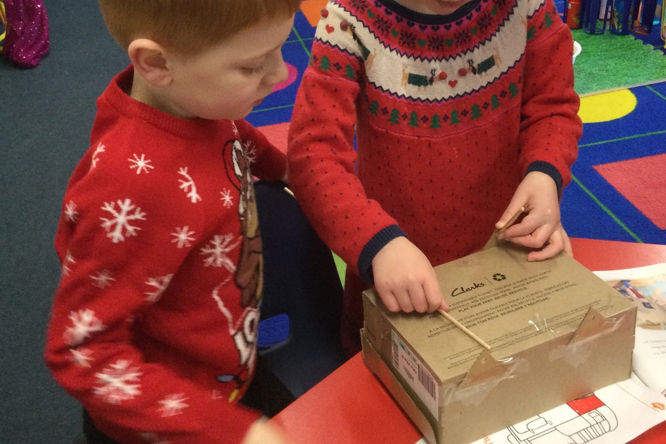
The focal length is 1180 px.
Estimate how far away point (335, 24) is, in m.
1.27
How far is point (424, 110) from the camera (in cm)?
129.0
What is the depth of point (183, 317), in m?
1.15
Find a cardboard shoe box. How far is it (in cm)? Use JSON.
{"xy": [520, 334], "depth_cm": 110.6}
